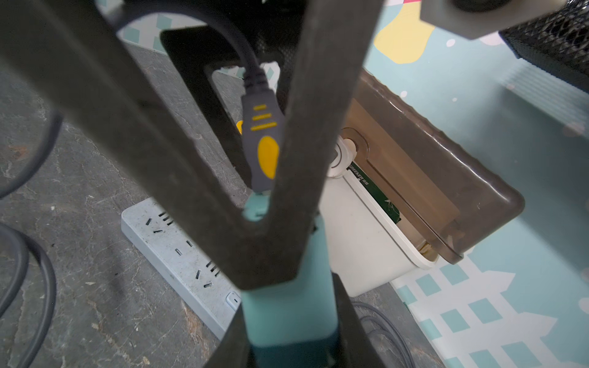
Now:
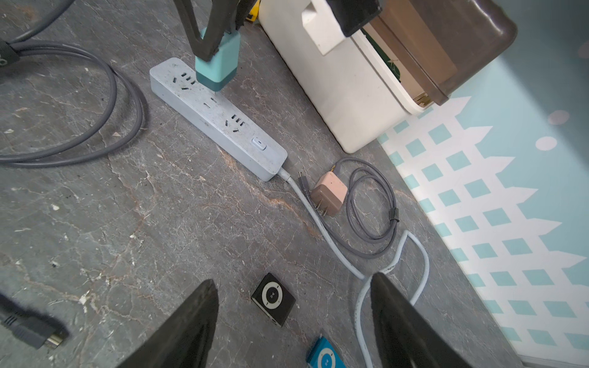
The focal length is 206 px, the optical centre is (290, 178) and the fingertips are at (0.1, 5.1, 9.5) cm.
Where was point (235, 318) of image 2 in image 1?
out of view
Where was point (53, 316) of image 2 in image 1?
out of view
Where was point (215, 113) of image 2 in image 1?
[186, 261]
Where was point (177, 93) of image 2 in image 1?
[146, 238]
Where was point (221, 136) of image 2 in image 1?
[186, 293]
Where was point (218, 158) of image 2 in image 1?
[178, 321]
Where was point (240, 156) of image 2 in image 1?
[208, 320]
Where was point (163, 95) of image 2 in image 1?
[131, 237]
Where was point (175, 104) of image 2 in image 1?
[142, 248]
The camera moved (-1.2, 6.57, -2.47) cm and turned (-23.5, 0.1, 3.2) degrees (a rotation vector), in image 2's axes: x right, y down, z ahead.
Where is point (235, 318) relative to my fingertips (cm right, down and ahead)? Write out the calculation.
In image 1: out of view, so can't triangulate
Depth by eye: about 19.7 cm
Right of the camera: about -5.2 cm
Down from the camera: about 12.5 cm
From the fingertips = (right, down, depth) - fingertips = (-5.2, 12.5, 19.7) - (0.1, 5.1, 9.5) = (-5.3, 7.4, 10.2) cm
If I closed now, would that point be between the fingertips? no
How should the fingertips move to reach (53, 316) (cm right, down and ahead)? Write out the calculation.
In image 1: out of view, so can't triangulate
Depth by eye: about 14.4 cm
Right of the camera: about -16.5 cm
Down from the camera: about 9.0 cm
From the fingertips = (right, down, depth) - fingertips = (-16.5, 9.0, 14.4) - (0.1, 5.1, 9.5) = (-16.6, 3.9, 4.9) cm
If I closed now, would that point be between the fingertips? no
